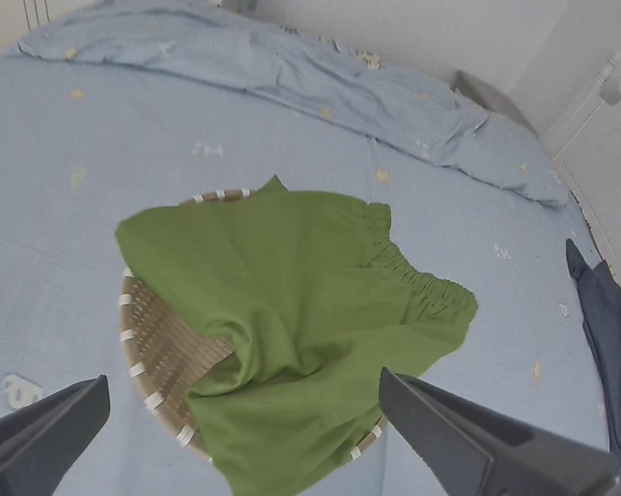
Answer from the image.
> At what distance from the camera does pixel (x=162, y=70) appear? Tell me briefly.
Looking through the camera, pixel (x=162, y=70) is about 50.9 centimetres away.
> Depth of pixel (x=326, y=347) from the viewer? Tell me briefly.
Pixel (x=326, y=347) is at a depth of 20.5 centimetres.
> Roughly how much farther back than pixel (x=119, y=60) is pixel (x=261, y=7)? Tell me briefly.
The camera's distance to pixel (x=261, y=7) is greater than its distance to pixel (x=119, y=60) by 70.3 centimetres.
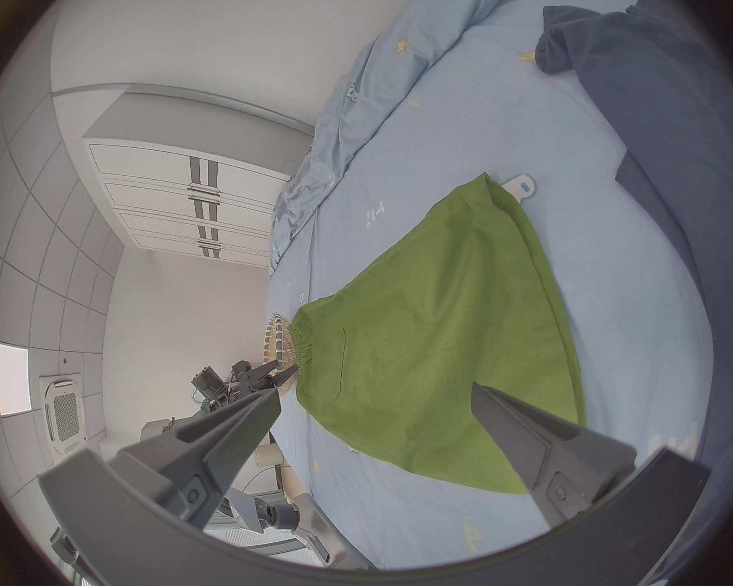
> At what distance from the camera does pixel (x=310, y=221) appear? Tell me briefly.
Looking through the camera, pixel (x=310, y=221) is about 68.9 centimetres away.
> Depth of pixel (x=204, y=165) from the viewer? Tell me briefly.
Pixel (x=204, y=165) is at a depth of 94.3 centimetres.
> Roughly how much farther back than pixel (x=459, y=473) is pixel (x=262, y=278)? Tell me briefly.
The camera's distance to pixel (x=262, y=278) is greater than its distance to pixel (x=459, y=473) by 244.7 centimetres.
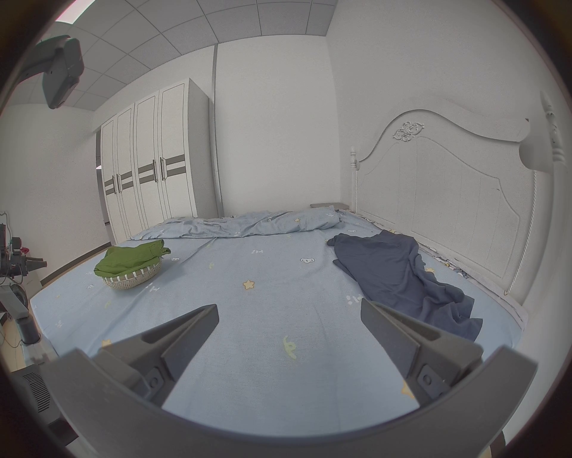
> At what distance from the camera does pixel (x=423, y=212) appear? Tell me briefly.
Looking through the camera, pixel (x=423, y=212) is about 56.0 centimetres away.
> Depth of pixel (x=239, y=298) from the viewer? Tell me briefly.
Pixel (x=239, y=298) is at a depth of 38.9 centimetres.
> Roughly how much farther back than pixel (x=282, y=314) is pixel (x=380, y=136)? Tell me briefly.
The camera's distance to pixel (x=380, y=136) is greater than its distance to pixel (x=282, y=314) by 47.3 centimetres.
